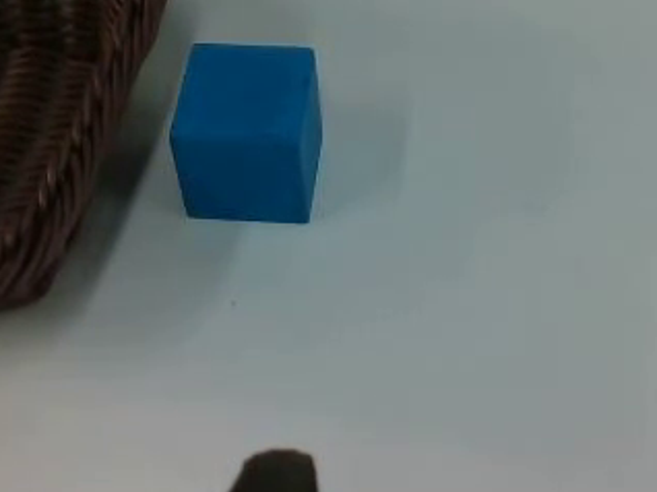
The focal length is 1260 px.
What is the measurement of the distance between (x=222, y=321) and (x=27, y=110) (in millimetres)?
130

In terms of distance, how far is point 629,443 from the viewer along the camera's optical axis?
428 mm

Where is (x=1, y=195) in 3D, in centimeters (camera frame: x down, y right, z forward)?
(-2.0, -12.7, 49.7)

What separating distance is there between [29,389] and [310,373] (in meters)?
0.10

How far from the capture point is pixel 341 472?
43.0cm

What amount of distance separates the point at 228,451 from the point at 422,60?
200 mm

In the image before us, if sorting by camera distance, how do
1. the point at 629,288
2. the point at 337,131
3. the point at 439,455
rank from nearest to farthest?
the point at 439,455 < the point at 629,288 < the point at 337,131

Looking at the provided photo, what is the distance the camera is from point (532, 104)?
0.53 meters

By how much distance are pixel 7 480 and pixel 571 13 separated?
12.11 inches

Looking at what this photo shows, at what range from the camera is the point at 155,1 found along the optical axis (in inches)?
19.07

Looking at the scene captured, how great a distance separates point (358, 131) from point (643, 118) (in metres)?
0.12

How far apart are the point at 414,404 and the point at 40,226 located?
5.60 inches

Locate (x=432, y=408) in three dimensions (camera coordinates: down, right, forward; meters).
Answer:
(0.057, 0.037, 0.441)

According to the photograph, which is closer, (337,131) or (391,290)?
(391,290)

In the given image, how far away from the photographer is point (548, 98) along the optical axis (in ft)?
1.73

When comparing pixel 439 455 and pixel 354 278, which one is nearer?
pixel 439 455

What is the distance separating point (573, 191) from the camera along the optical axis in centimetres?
49.5

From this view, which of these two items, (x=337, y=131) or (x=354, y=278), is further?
(x=337, y=131)

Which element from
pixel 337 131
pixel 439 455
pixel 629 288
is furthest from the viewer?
pixel 337 131

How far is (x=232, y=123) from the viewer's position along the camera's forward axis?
1.522 feet

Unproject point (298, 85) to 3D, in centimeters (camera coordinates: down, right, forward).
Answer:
(-6.1, -1.1, 47.4)

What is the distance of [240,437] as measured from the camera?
0.44 m

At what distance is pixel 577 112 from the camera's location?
1.706 ft
